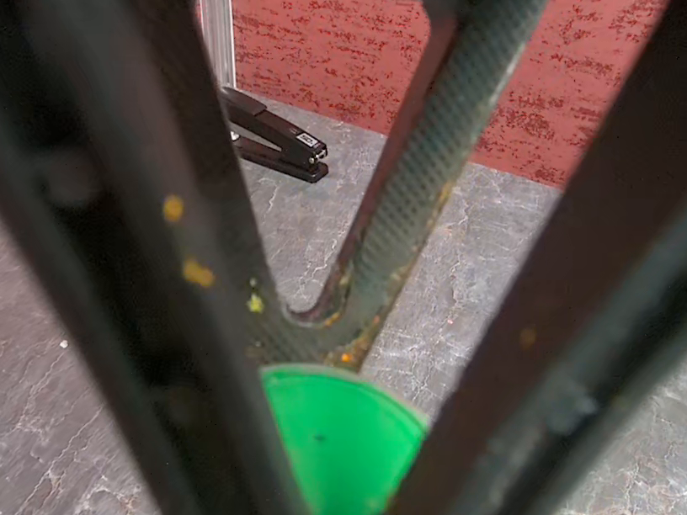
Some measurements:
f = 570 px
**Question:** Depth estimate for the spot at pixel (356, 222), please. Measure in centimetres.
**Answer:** About 9.0 centimetres from the camera.

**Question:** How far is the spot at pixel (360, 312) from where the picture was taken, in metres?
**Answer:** 0.089 metres or so.

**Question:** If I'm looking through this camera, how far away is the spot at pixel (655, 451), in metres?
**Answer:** It's roughly 0.368 metres from the lens.

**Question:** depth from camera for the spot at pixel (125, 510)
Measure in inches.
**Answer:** Approximately 12.0 inches.

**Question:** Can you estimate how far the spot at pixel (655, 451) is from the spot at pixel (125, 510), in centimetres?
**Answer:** Close to 32.1 centimetres.

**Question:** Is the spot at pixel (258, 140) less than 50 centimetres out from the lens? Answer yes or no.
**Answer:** No

